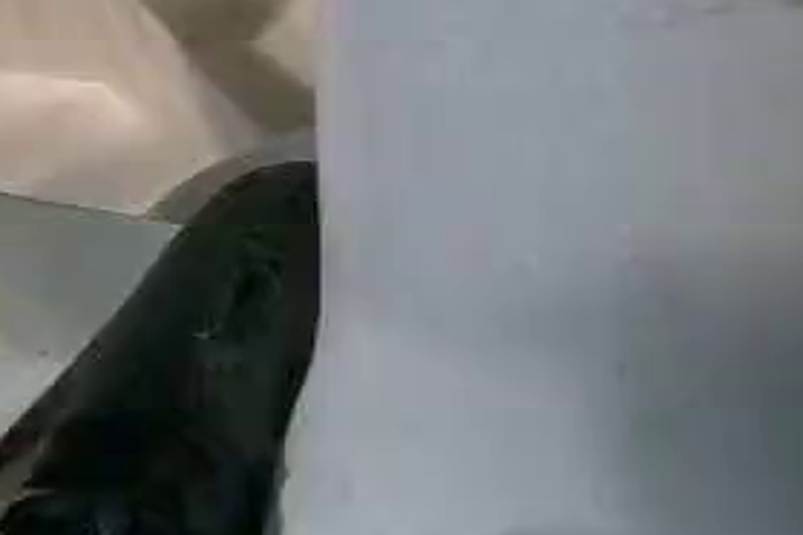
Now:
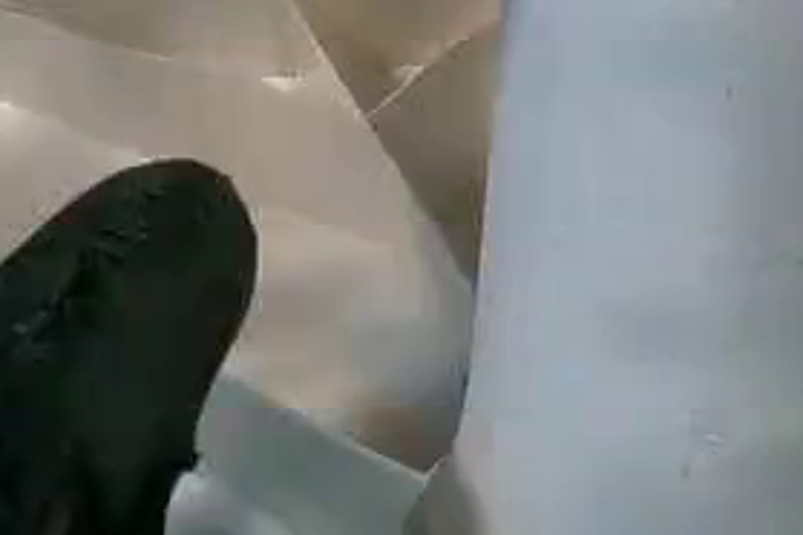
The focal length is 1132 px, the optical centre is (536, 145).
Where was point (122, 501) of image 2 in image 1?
on the gripper
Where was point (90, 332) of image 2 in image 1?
on the gripper
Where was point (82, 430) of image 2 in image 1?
on the gripper
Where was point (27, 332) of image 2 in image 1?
on the gripper
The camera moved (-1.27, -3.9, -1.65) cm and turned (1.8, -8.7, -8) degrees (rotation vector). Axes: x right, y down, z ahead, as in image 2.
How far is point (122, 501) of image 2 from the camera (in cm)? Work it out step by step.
In image 1: it moves with the camera, so can't triangulate
Depth by eye ≈ 7.2 cm
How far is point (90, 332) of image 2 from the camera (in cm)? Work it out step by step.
In image 1: it moves with the camera, so can't triangulate
Depth by eye ≈ 7.2 cm
